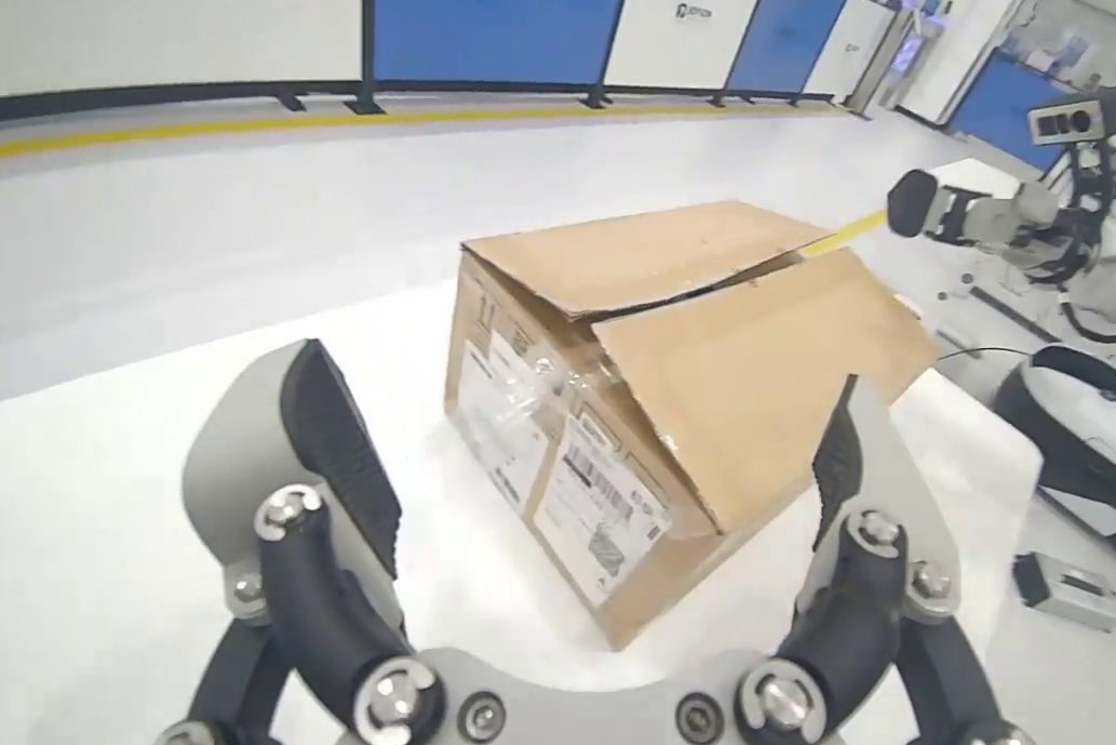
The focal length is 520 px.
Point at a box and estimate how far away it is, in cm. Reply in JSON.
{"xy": [644, 384], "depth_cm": 25.7}
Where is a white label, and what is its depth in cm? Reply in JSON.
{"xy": [595, 515], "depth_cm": 30.2}
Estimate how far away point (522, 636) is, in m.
0.331
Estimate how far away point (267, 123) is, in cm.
203.3
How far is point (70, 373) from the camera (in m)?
1.052
